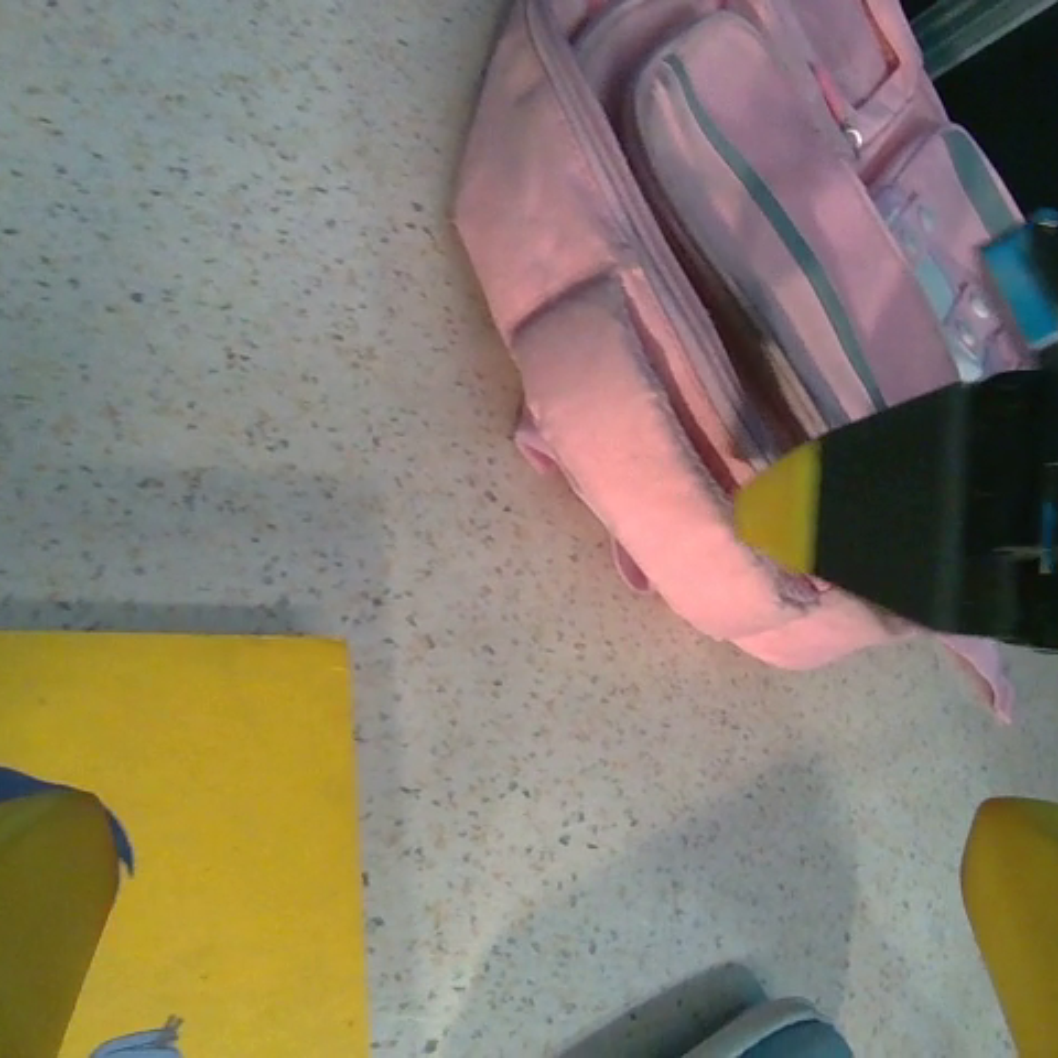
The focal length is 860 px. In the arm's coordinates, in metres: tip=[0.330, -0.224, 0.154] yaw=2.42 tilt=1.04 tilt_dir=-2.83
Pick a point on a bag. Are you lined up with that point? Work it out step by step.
Bag: pixel (726, 210)
Where the gripper would land if lowered vertically: (152, 841)
Offset right in the image ≈ 0.159 m
Offset up in the image ≈ 0.226 m
Image right, in the arm's axes = (cos(yaw), sin(yaw)) = (cos(2.42), sin(2.42)) = (-0.751, 0.661)
Image up, in the arm's axes = (-sin(yaw), cos(yaw)) = (-0.661, -0.751)
Move = offset right * image right + offset up * image up = 0.159 * (-0.751, 0.661) + 0.226 * (-0.661, -0.751) = (-0.269, -0.065) m
Target = tip + move = (0.330, -0.224) + (-0.269, -0.065) = (0.061, -0.289) m
Distance to move = sqrt((-0.269)^2 + (-0.065)^2) = 0.277 m
Lined up (within 0.02 m)? 0.277 >= 0.02, so no
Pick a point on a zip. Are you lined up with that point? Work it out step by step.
Zip: pixel (710, 358)
Where the gripper would land if lowered vertically: (152, 841)
Offset right in the image ≈ 0.133 m
Offset up in the image ≈ 0.148 m
Image right, in the arm's axes = (cos(yaw), sin(yaw)) = (cos(2.42), sin(2.42)) = (-0.751, 0.661)
Image up, in the arm's axes = (-sin(yaw), cos(yaw)) = (-0.661, -0.751)
Move = offset right * image right + offset up * image up = 0.133 * (-0.751, 0.661) + 0.148 * (-0.661, -0.751) = (-0.198, -0.023) m
Target = tip + move = (0.330, -0.224) + (-0.198, -0.023) = (0.132, -0.247) m
Distance to move = sqrt((-0.198)^2 + (-0.023)^2) = 0.199 m
Lined up (within 0.02 m)? 0.199 >= 0.02, so no
